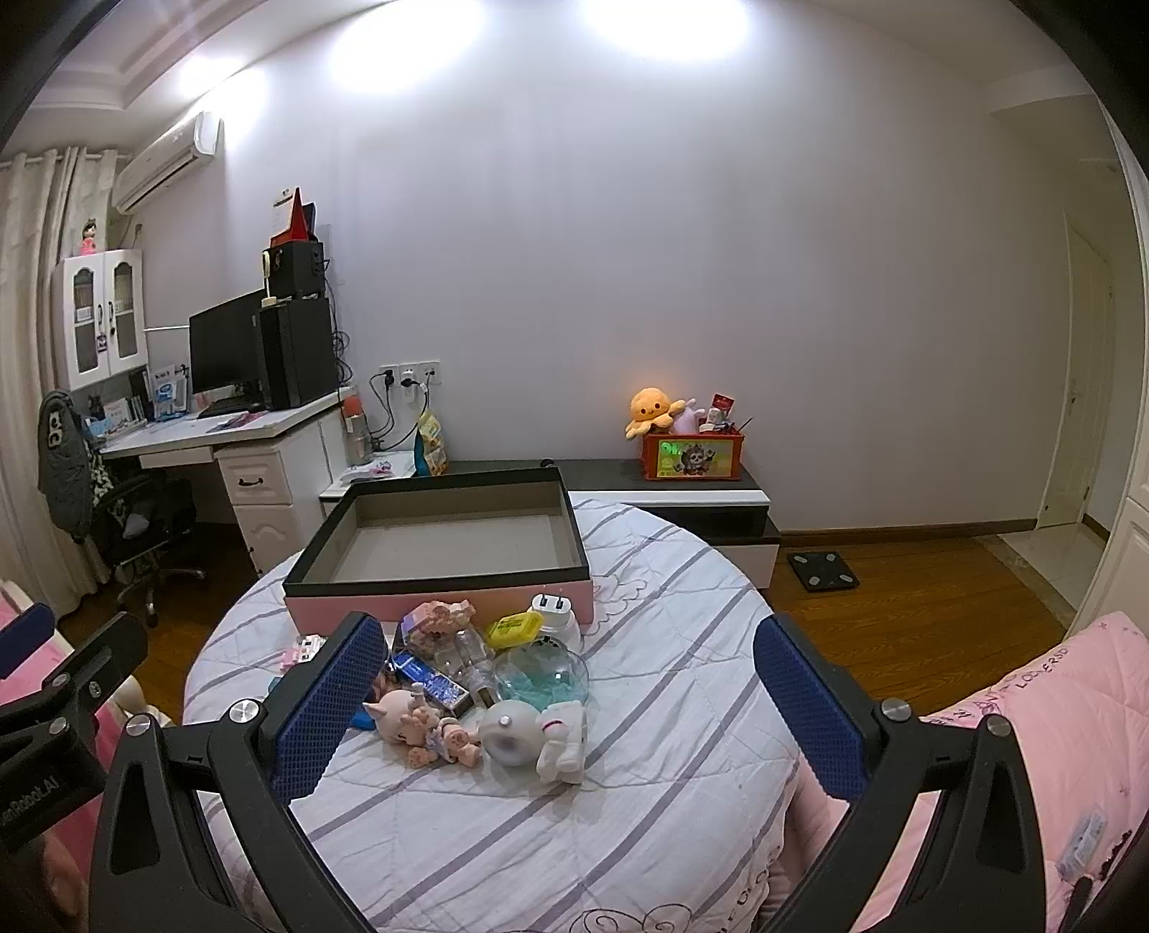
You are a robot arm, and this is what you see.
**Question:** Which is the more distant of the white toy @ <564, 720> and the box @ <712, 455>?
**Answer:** The box

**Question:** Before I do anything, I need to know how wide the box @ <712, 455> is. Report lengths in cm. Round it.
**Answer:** 15 cm

